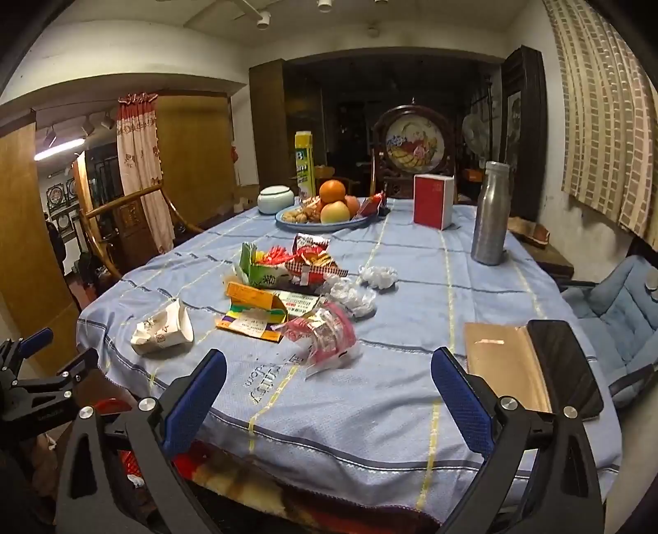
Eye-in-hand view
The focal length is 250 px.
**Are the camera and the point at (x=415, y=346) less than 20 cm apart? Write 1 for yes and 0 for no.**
0

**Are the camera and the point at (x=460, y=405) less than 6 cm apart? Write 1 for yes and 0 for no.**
0

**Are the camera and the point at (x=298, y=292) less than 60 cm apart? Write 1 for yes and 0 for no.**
1

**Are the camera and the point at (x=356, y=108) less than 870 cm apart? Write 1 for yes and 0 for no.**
1

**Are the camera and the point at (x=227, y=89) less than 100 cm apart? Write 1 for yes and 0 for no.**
0

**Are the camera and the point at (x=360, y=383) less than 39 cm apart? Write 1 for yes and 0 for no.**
1

